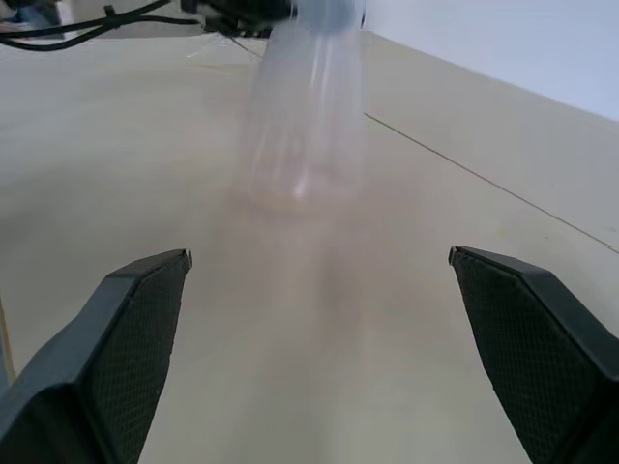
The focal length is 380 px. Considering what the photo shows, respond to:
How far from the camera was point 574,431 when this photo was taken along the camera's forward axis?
0.195 feet

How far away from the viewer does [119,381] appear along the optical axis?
0.06 m

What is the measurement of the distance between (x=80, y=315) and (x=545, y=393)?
3.14 inches

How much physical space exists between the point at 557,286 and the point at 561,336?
0.01 metres

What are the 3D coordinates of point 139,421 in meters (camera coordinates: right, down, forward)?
(-0.030, 0.035, 0.069)

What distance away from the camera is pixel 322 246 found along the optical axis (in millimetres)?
255

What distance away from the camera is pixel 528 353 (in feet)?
0.23

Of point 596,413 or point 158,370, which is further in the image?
point 158,370

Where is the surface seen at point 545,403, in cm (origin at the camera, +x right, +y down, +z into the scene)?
(4.2, 3.0, 6.5)

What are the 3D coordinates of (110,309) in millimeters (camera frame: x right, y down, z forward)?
(-32, 13, 64)

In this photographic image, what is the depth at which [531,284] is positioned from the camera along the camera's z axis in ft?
0.23

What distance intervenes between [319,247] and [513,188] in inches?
8.28

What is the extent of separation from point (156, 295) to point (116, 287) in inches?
0.42

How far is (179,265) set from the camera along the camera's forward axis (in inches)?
3.76

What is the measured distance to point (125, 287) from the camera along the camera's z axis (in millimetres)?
69

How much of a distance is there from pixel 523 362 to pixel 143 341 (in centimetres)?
7.1

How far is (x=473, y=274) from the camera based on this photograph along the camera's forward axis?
0.09 meters

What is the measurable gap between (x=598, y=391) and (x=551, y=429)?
0.01 metres

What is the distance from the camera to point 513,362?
0.07m
